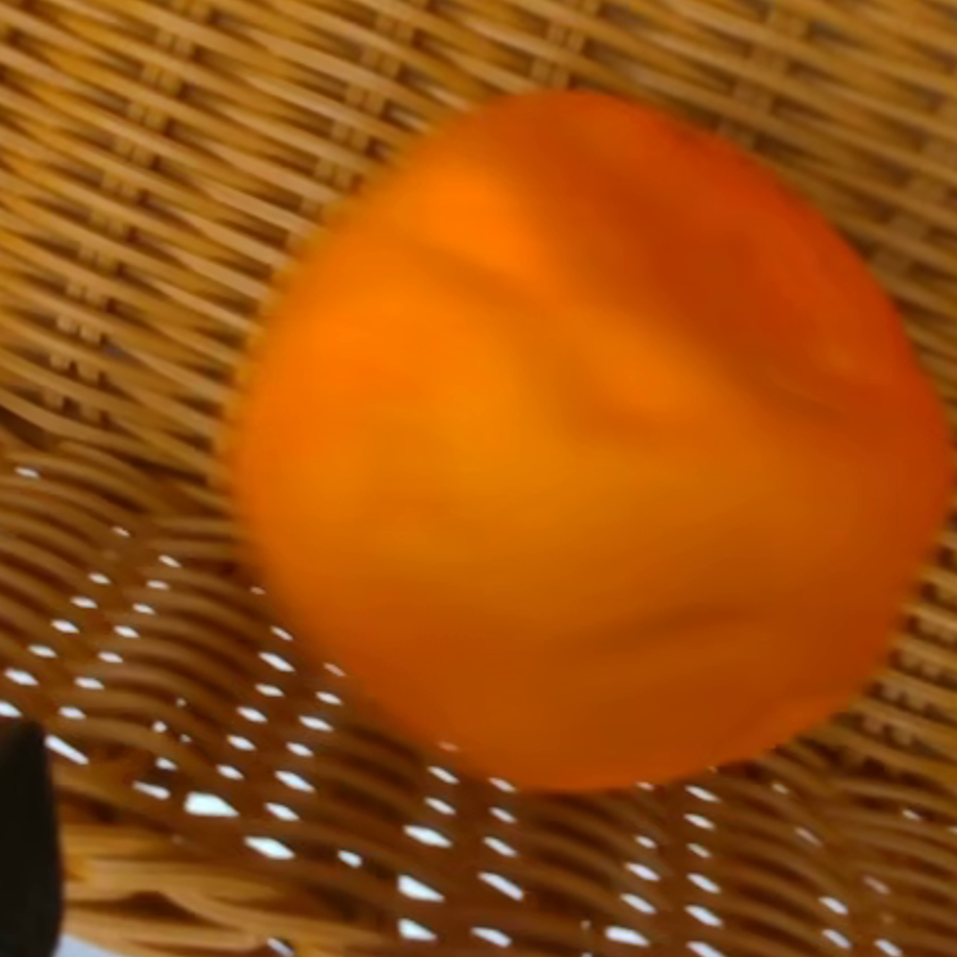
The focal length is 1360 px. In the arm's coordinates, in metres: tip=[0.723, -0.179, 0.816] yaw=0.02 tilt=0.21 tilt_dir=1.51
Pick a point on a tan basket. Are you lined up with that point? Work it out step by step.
Tan basket: pixel (64, 105)
Going straight down, the gripper lands at: (500, 532)
Offset right in the image ≈ -0.062 m
Offset up in the image ≈ 0.062 m
Image right, in the arm's axes = (cos(yaw), sin(yaw)) = (cos(0.02), sin(0.02)) = (1.000, 0.020)
Image up, in the arm's axes = (-sin(yaw), cos(yaw)) = (-0.020, 1.000)
Move = offset right * image right + offset up * image up = -0.062 * (1.000, 0.020) + 0.062 * (-0.020, 1.000) = (-0.063, 0.061) m
Goal = tip + move = (0.723, -0.179) + (-0.063, 0.061) = (0.660, -0.118) m
Length of the move = sqrt((-0.063)^2 + 0.061^2) = 0.088 m
Lined up (within 0.02 m)? 0.088 >= 0.02, so no
